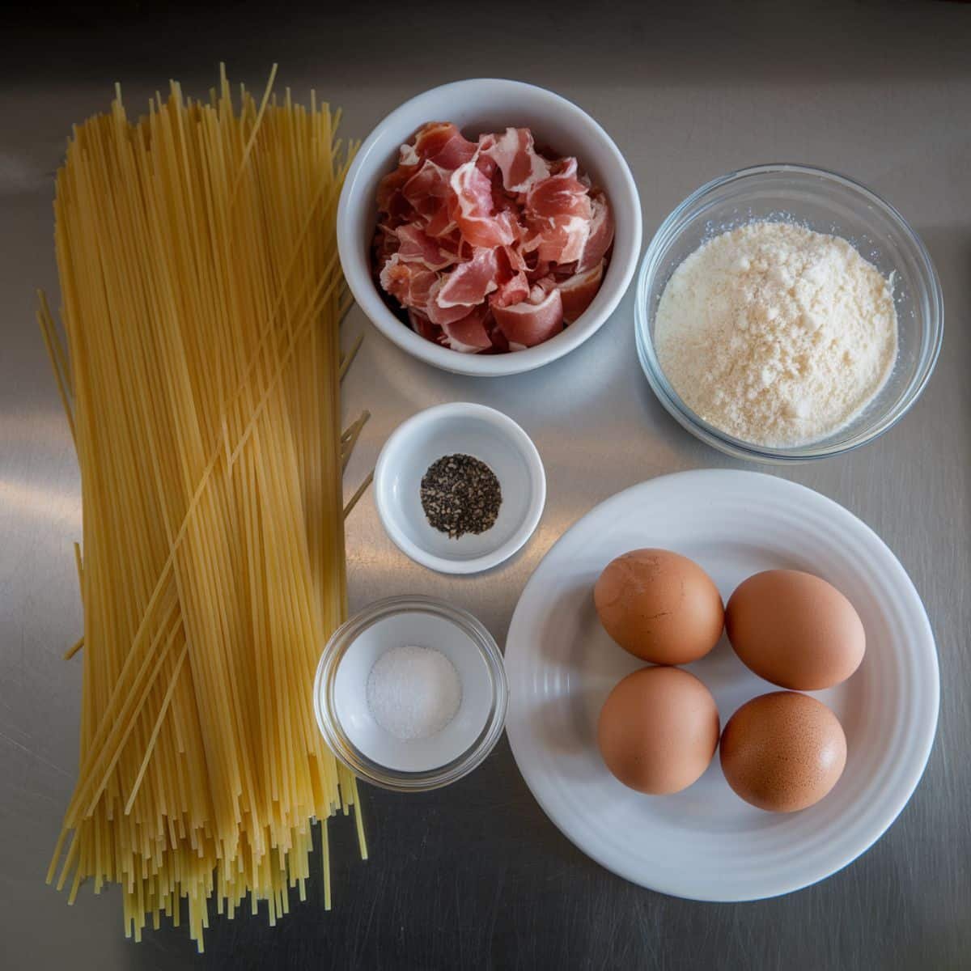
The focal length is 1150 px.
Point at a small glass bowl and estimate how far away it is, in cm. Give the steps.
Position in the image: (820, 217)
Edge pixels: (669, 217), (934, 359)
Size in the image = sqrt((934 - 669)^2 + (359 - 217)^2) = 301 px
True size: about 11.4 cm
Distance = focal length * true size / size in the image = 1150 * 11.4 / 301 = 43.6 cm
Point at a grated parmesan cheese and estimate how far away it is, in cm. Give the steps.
Position in the image: (777, 332)
Edge pixels: (655, 324), (895, 340)
Size in the image = sqrt((895 - 655)^2 + (340 - 324)^2) = 241 px
True size: about 8.6 cm
Distance = focal length * true size / size in the image = 1150 * 8.6 / 241 = 41.0 cm
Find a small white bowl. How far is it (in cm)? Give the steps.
Position in the image: (474, 121)
Edge pixels: (340, 256), (625, 162)
Size in the image = sqrt((625 - 340)^2 + (256 - 162)^2) = 300 px
True size: about 10.5 cm
Distance = focal length * true size / size in the image = 1150 * 10.5 / 300 = 40.2 cm
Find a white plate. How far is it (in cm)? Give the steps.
Position in the image: (710, 807)
Edge pixels: (520, 767), (922, 607)
Size in the image = sqrt((922 - 520)^2 + (767 - 607)^2) = 433 px
True size: about 15.4 cm
Distance = focal length * true size / size in the image = 1150 * 15.4 / 433 = 40.9 cm
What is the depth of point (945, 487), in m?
0.44
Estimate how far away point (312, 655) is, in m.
0.40
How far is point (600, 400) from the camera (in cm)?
44.2
